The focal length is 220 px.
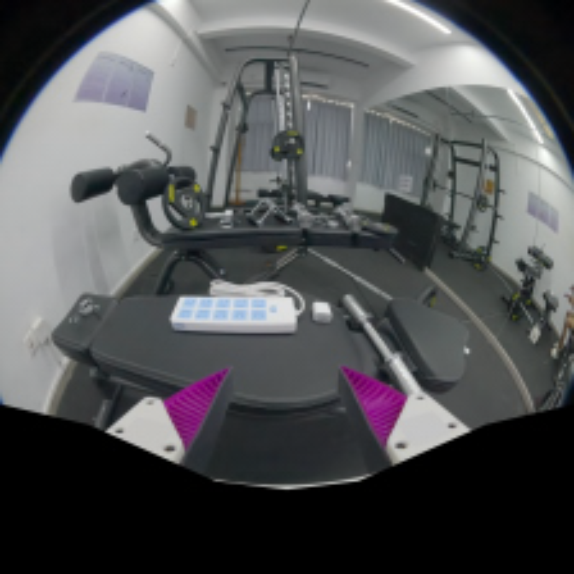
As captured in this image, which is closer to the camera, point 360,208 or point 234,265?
point 234,265

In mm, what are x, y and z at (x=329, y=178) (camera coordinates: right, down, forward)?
(895, -2308, 4348)

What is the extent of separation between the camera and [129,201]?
2.052 feet

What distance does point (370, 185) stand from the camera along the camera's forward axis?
446.9 cm

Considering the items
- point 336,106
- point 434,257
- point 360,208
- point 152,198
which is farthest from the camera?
point 360,208

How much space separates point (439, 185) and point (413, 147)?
1323 mm

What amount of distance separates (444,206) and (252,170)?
4.813m

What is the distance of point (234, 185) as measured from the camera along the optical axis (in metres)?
4.270

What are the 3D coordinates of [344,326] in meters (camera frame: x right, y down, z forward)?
(0.147, 0.104, 0.558)

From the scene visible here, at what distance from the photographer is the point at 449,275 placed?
88.93 inches

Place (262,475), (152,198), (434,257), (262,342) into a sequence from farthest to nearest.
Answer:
(434,257)
(152,198)
(262,475)
(262,342)

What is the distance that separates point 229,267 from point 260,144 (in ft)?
10.816

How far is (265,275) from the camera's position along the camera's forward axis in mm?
1175

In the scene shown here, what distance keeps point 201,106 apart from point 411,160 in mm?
4653

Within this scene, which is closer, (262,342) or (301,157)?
(262,342)

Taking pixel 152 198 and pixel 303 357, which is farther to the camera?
pixel 152 198

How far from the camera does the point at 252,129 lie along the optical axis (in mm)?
3632

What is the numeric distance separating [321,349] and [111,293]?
5.112ft

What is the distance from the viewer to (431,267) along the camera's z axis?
239.7cm

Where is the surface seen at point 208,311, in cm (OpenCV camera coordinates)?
(-18.6, 5.9, 50.7)

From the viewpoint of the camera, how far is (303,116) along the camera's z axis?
177.3 centimetres

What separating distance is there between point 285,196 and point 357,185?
9.692 feet

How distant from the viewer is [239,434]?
2.409ft
